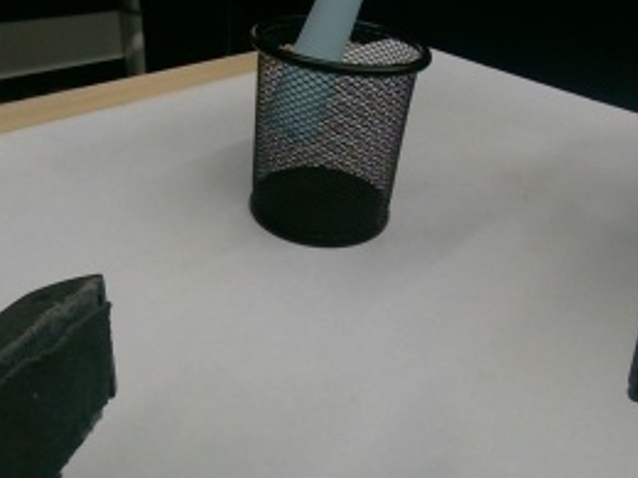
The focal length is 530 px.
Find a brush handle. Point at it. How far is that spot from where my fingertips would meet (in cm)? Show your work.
Where the fingertips would meet: pixel (369, 294), depth ≈ 11.4 cm
Brush handle: pixel (320, 40), depth ≈ 27.8 cm
Forward = object depth − fingertip depth = 27.8 − 11.4 = 16.4 cm
Right of the fingertips ≈ -1.2 cm
Down from the fingertips ≈ -12.2 cm
Distance = √(forward² + right² + down²) = √(16.4² + (-1.2)² + (-12.2)²) = 20.5 cm
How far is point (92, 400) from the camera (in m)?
0.076
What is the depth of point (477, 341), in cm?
24.9
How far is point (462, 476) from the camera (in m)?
0.192
